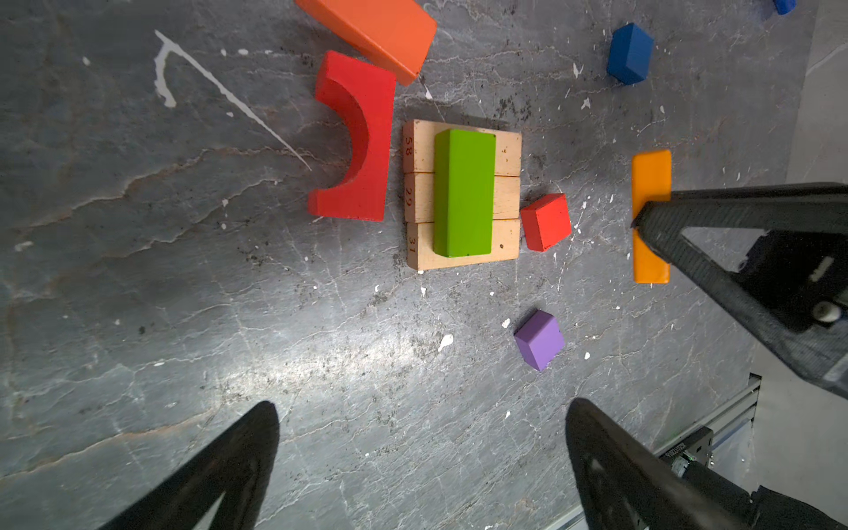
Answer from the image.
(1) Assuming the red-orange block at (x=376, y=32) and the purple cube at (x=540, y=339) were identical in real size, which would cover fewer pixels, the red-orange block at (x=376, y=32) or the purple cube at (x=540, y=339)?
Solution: the purple cube
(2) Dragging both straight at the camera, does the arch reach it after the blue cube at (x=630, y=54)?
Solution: no
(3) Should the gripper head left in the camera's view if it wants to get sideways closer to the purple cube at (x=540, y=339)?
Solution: no
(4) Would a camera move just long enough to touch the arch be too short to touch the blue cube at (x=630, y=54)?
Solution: yes
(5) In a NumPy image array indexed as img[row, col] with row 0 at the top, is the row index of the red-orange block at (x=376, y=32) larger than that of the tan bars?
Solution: no
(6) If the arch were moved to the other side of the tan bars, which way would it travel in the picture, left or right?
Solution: right
